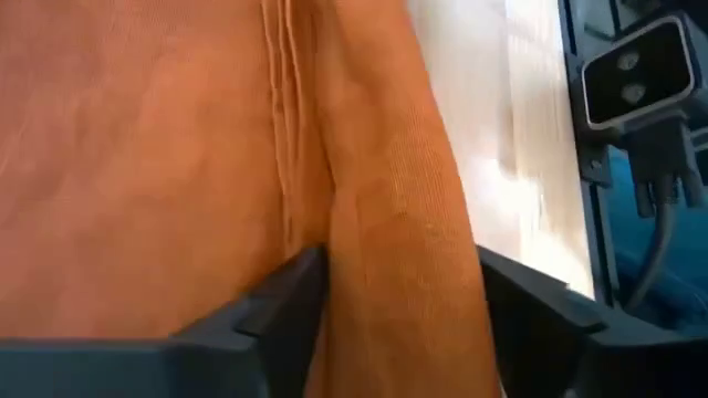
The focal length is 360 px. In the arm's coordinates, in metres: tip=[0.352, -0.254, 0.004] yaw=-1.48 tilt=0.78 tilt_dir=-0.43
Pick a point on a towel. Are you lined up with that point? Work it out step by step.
Towel: pixel (399, 275)
Spot straight below the gripper: (390, 264)
Gap right in the image: about -0.008 m (measured in the arm's xy plane; from this camera angle, the point appears right of the landing spot)
Gap up in the image: about -0.005 m
Image right, in the arm's axes = (cos(yaw), sin(yaw)) = (cos(-1.48), sin(-1.48)) = (0.091, -0.996)
Image up, in the arm's axes = (-sin(yaw), cos(yaw)) = (0.996, 0.091)
Move = gap right * image right + gap up * image up = -0.008 * (0.091, -0.996) + (-0.005) * (0.996, 0.091) = (-0.006, 0.008) m
New position = tip + move = (0.352, -0.254) + (-0.006, 0.008) = (0.346, -0.246) m
Distance to move = sqrt((-0.006)^2 + 0.008^2) = 0.010 m
Lined up (within 0.02 m)? 0.010 < 0.02, so yes
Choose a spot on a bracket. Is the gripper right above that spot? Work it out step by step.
Bracket: pixel (635, 76)
Spot straight below the gripper: (390, 264)
Gap right in the image: about 0.126 m
Gap up in the image: about 0.093 m
Image right, in the arm's axes = (cos(yaw), sin(yaw)) = (cos(-1.48), sin(-1.48)) = (0.091, -0.996)
Image up, in the arm's axes = (-sin(yaw), cos(yaw)) = (0.996, 0.091)
Move = gap right * image right + gap up * image up = 0.126 * (0.091, -0.996) + 0.093 * (0.996, 0.091) = (0.104, -0.117) m
New position = tip + move = (0.352, -0.254) + (0.104, -0.117) = (0.456, -0.371) m
Distance to move = sqrt(0.104^2 + (-0.117)^2) = 0.157 m
Lined up (within 0.02 m)? 0.157 >= 0.02, so no
